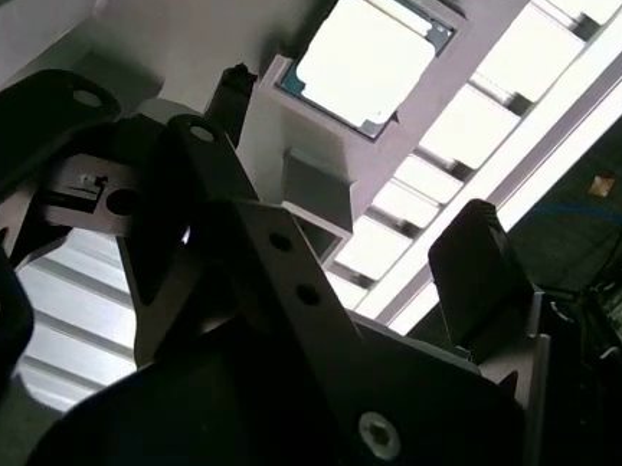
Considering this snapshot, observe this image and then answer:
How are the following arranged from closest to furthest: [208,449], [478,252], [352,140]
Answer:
[208,449], [478,252], [352,140]

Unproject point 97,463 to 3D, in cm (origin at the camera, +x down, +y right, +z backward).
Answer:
(2.3, -2.1, -5.7)

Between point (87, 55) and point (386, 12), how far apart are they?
120mm

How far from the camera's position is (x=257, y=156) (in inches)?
9.97

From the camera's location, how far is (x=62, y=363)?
342 mm

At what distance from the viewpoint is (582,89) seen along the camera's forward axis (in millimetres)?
241

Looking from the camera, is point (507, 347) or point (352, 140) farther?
point (352, 140)

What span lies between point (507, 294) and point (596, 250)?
4.247ft

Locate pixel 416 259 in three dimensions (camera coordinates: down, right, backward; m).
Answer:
(0.013, 0.054, -0.295)

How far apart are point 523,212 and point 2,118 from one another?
24.1 cm

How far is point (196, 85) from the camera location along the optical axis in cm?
23.4

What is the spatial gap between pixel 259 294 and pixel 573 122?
21.6 cm

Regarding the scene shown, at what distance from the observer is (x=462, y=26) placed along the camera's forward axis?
208 mm

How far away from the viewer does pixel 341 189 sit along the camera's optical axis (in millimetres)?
253

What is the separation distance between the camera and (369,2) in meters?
0.201

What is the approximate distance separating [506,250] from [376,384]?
0.079 metres

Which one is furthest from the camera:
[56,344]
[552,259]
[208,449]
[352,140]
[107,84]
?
[552,259]

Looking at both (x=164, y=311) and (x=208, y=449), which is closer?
(x=208, y=449)

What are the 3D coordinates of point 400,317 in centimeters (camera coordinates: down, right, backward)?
(4.6, 4.9, -31.7)

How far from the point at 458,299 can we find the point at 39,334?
27.2 cm

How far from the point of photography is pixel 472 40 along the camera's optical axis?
8.74 inches

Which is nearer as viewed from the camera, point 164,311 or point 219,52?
point 164,311

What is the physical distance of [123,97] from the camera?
21.9 centimetres
